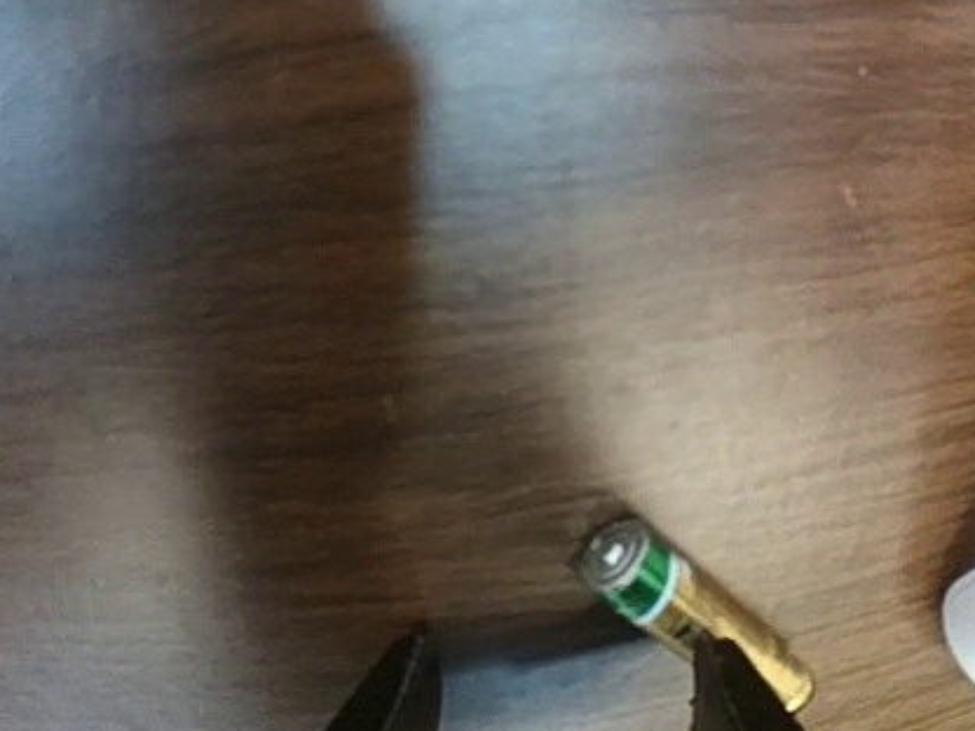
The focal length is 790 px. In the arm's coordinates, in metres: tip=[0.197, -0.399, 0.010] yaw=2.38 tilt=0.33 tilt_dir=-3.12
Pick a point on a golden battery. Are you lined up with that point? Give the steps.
Golden battery: at (648, 582)
Spot straight below the gripper: (555, 647)
Error right in the picture: about 0.011 m
Error up in the picture: about 0.013 m
Picture right, in the arm's axes = (cos(yaw), sin(yaw)) = (cos(2.38), sin(2.38)) = (-0.724, 0.690)
Picture up, in the arm's axes = (-sin(yaw), cos(yaw)) = (-0.690, -0.724)
Move = error right * picture right + error up * picture up = 0.011 * (-0.724, 0.690) + 0.013 * (-0.690, -0.724) = (-0.017, -0.002) m
New position = tip + move = (0.197, -0.399) + (-0.017, -0.002) = (0.180, -0.401) m
Distance to move = sqrt((-0.017)^2 + (-0.002)^2) = 0.017 m
Lined up (within 0.02 m)? 0.017 < 0.02, so yes
